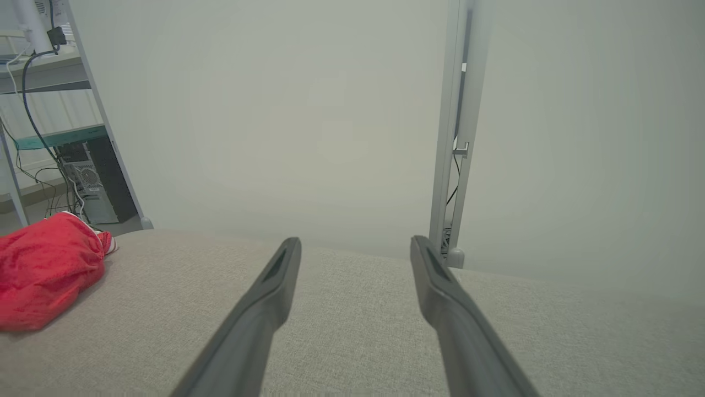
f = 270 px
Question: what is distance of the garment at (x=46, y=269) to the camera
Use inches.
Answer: about 12.5 inches

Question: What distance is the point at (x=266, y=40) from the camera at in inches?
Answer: about 23.2 inches

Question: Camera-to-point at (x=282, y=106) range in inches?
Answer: about 25.4 inches

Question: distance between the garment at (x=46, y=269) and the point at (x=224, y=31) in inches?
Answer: about 22.6 inches

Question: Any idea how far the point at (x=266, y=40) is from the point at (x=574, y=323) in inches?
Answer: about 28.8 inches

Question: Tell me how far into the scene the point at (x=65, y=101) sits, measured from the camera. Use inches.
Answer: about 86.9 inches

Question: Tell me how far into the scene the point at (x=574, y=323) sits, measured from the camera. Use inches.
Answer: about 11.6 inches

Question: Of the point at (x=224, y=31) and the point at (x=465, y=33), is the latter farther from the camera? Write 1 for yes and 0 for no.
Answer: 0

